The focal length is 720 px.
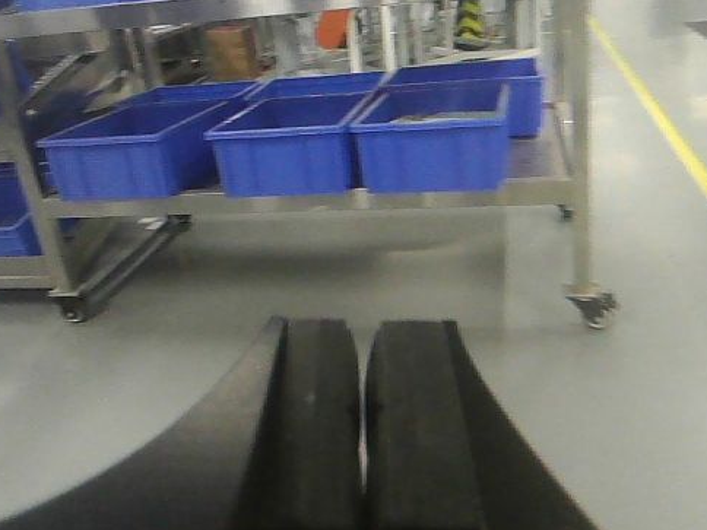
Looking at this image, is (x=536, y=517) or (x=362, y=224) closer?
(x=536, y=517)

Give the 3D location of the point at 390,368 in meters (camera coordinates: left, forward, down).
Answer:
(-0.005, 0.098, 0.014)

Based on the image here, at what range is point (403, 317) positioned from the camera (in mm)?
1962

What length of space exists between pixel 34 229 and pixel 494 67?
1519 millimetres

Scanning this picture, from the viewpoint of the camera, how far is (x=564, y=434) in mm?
1485

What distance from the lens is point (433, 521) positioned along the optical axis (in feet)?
0.24

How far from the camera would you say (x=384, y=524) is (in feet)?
0.24

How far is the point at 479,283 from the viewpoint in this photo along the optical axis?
81.65 inches

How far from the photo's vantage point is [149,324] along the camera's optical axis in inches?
82.43

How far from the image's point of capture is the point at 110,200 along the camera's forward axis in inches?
75.23

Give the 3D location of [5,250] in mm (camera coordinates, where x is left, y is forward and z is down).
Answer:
(1064, 2199, -46)

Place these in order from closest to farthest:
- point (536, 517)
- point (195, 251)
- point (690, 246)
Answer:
point (536, 517), point (690, 246), point (195, 251)

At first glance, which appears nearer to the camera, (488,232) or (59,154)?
(59,154)

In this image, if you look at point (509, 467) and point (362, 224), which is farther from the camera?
point (362, 224)

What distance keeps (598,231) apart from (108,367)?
4.925ft

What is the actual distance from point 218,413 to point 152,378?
1.84 m

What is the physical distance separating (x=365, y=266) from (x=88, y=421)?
36.39 inches

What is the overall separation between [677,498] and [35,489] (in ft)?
4.04

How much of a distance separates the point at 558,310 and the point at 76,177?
4.318ft

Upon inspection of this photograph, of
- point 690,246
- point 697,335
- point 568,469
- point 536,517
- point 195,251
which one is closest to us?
point 536,517

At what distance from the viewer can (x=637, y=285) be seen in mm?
1974

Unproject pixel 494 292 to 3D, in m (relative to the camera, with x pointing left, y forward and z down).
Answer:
(-0.390, 2.020, 0.075)

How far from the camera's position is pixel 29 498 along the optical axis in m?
1.50
